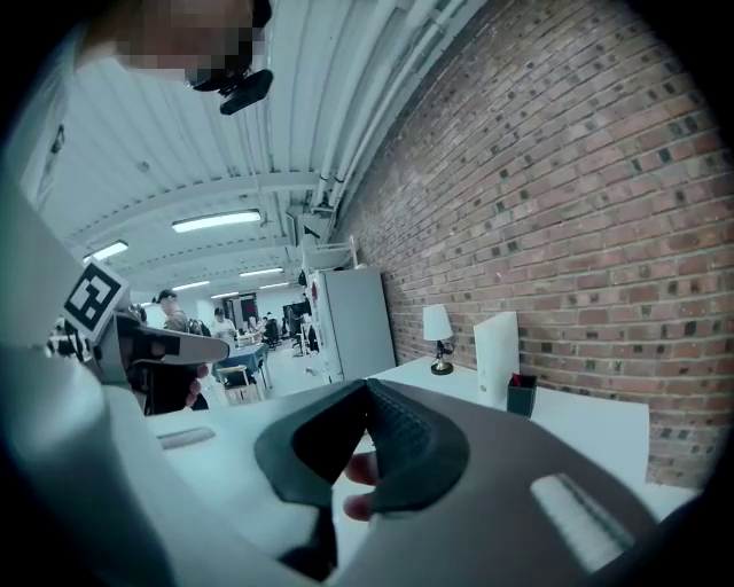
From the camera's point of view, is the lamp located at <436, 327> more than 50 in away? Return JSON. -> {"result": false}
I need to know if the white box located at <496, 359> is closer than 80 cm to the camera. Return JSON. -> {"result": true}
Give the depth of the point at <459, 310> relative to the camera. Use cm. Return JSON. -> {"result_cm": 88.8}
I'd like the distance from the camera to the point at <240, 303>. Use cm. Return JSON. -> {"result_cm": 392.9}
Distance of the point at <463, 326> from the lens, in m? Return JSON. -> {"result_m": 0.872}
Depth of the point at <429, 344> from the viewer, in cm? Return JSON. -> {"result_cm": 116.6}
